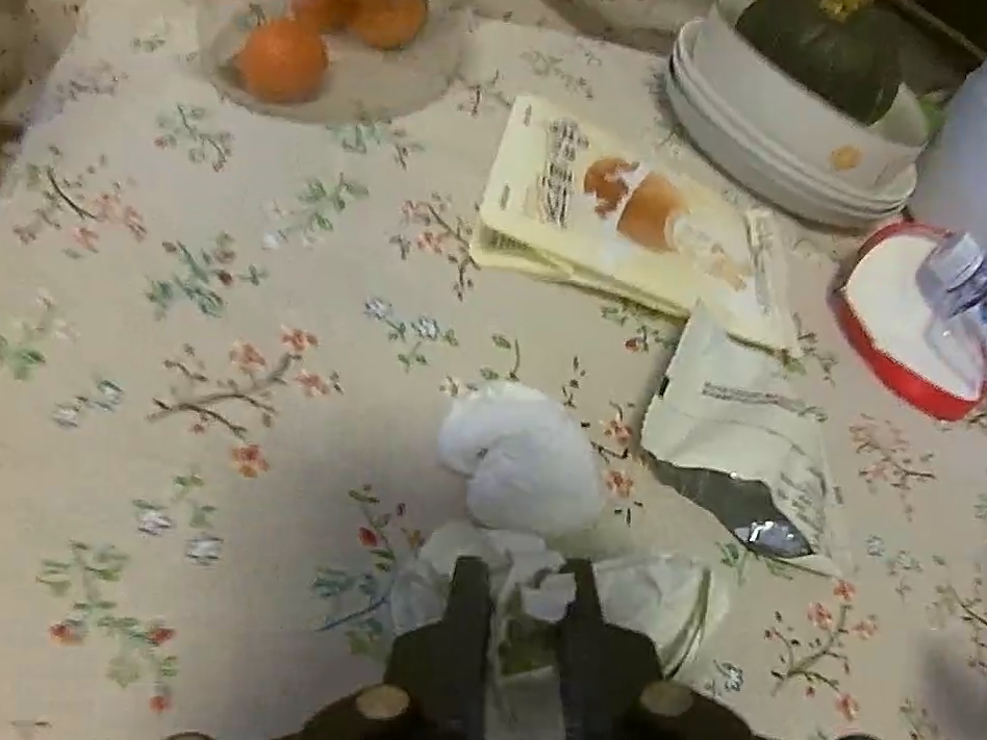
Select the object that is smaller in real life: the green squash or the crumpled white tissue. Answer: The crumpled white tissue.
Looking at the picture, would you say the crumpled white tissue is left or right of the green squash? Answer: Left.
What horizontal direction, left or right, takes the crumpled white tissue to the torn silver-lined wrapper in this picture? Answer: Right.
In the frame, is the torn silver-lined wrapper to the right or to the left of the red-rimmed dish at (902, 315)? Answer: Left.
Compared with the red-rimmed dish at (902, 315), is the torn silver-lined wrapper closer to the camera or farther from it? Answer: Closer.
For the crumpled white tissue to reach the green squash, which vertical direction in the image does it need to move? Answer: Up.
